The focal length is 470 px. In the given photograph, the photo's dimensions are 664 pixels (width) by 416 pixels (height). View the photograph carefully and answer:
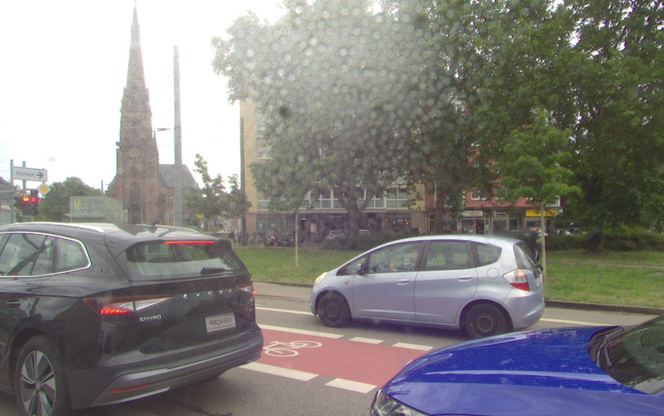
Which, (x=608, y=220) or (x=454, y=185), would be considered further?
(x=454, y=185)

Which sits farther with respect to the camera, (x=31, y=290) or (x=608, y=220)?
(x=608, y=220)

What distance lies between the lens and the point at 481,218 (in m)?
51.2

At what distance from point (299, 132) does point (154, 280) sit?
52.1ft

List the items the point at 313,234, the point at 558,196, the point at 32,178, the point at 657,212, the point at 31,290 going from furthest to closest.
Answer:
the point at 313,234 > the point at 657,212 > the point at 32,178 > the point at 558,196 > the point at 31,290

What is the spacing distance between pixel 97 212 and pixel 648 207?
124ft

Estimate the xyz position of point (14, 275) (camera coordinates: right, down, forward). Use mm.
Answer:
(-2644, 538, 3902)

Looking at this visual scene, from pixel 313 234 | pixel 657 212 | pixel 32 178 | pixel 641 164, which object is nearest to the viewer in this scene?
pixel 32 178

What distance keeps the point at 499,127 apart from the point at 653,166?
916 centimetres

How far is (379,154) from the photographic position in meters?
28.0

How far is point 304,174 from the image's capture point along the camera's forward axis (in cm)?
1820

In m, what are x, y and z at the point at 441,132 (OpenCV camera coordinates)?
(7.20, -4.74, 30.68)

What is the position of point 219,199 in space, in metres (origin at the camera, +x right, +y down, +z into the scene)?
(-6.65, -0.44, 27.81)

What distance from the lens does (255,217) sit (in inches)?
2015

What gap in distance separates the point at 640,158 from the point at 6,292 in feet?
103

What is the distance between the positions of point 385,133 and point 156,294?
25992 mm

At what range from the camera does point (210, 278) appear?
3.89 meters

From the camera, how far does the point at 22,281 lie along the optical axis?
3.85m

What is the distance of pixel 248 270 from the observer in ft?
14.6

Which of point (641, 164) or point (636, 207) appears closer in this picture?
point (636, 207)

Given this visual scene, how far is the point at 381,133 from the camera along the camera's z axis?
26.6 metres

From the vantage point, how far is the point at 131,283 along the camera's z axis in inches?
134

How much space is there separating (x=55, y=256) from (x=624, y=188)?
27.8 m
